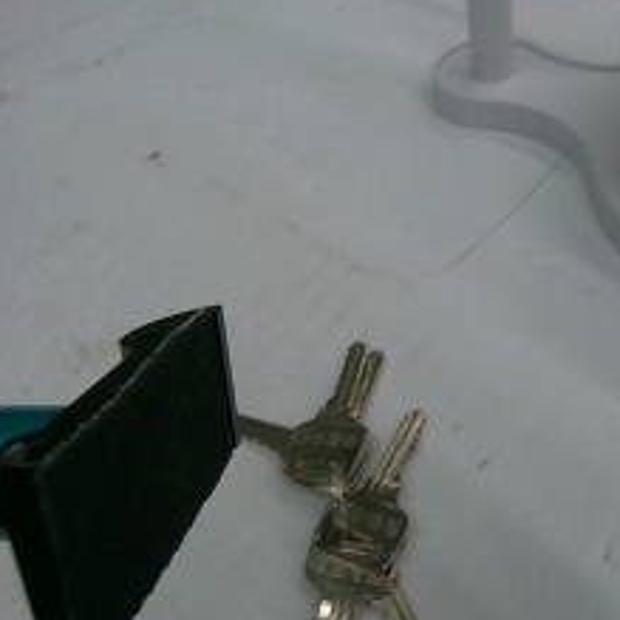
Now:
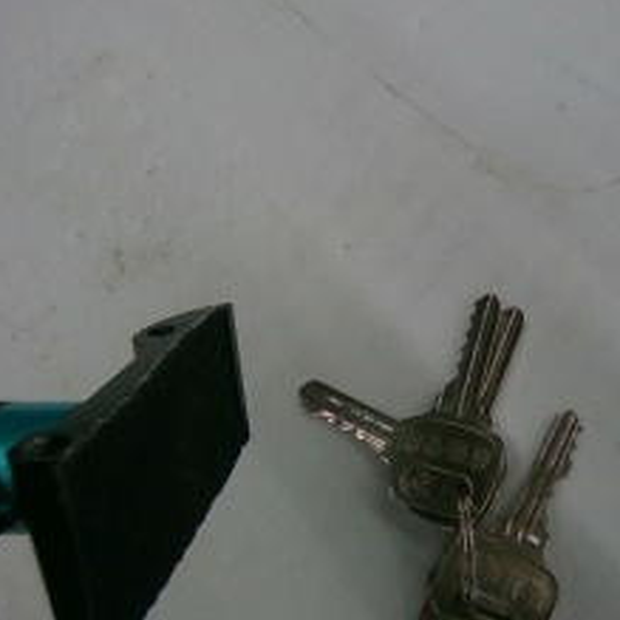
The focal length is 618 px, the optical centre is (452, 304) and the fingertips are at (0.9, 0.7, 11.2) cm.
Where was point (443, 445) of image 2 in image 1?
[324, 437]
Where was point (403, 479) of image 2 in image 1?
[295, 463]
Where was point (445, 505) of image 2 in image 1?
[324, 473]
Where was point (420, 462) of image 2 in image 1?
[308, 450]
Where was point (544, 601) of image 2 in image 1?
[397, 528]
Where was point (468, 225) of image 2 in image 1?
[345, 303]
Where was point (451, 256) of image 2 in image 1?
[333, 324]
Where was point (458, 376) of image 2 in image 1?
[335, 393]
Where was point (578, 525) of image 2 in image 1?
[425, 483]
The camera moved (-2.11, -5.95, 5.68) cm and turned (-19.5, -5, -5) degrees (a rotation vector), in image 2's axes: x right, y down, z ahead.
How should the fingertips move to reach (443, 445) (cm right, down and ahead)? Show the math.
Same point in image 1: (324, 437)
Lens distortion: small
Without the rotation = (324, 437) rotated by (19.5, 5, 5) degrees = (379, 215)
Parallax in y = 215 - 445 = -230 px
Pixels from centre = 215 - 304 = -89 px
Depth = (focal length * move down - pixels from centre * move ahead) / parallax = (618 * (-5.95) - (-89) * 5.68) / (-230) = (-3677.1 - (-505.52)) / (-230) = -3171.58 / (-230) = 13.8 cm
Right of the camera = (x - centre x) * depth / focal length = (443 - 452) * 13.8 / 618 = -0.2 cm
Down from the camera = (y - centre y) * depth / focal length = (445 - 304) * 13.8 / 618 = 3.1 cm
From the fingertips = (right, down, depth) - fingertips = (-0.2, 3.1, 13.8) - (0.9, 0.7, 11.2) = (-1.1, 2.4, 2.6) cm
Is that point where the fingertips would close? no
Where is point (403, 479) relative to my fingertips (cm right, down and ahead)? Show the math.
Same point in image 1: (295, 463)
Lens distortion: small
Without the rotation = (295, 463) rotated by (19.5, 5, 5) degrees = (351, 237)
Parallax in y = 237 - 479 = -242 px
Pixels from centre = 237 - 304 = -67 px
Depth = (focal length * move down - pixels from centre * move ahead) / parallax = (618 * (-5.95) - (-67) * 5.68) / (-242) = (-3677.1 - (-380.56)) / (-242) = -3296.54 / (-242) = 13.6 cm
Right of the camera = (x - centre x) * depth / focal length = (403 - 452) * 13.6 / 618 = -1.1 cm
Down from the camera = (y - centre y) * depth / focal length = (479 - 304) * 13.6 / 618 = 3.9 cm
From the fingertips = (right, down, depth) - fingertips = (-1.1, 3.9, 13.6) - (0.9, 0.7, 11.2) = (-2.0, 3.2, 2.4) cm
Is that point where the fingertips would close? no
